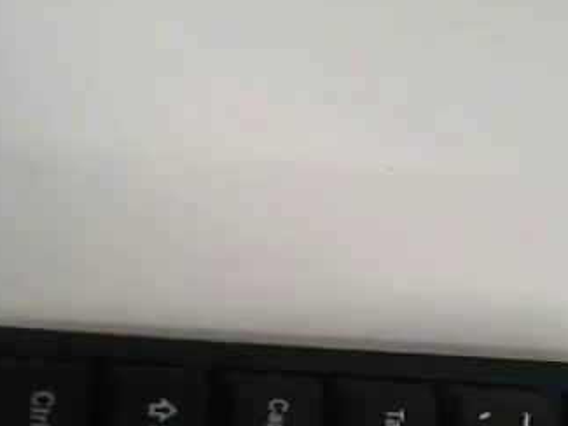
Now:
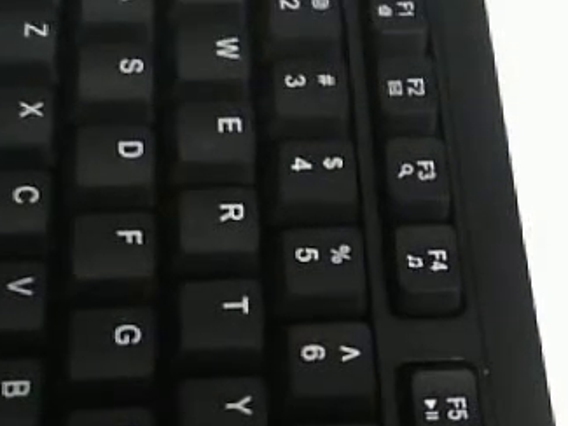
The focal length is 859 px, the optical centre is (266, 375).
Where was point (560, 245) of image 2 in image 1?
out of view
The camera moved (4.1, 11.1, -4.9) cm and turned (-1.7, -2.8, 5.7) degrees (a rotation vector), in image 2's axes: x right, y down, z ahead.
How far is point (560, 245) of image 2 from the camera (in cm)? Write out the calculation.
Match in image 1: out of view, so can't triangulate
Depth ≈ 18.4 cm
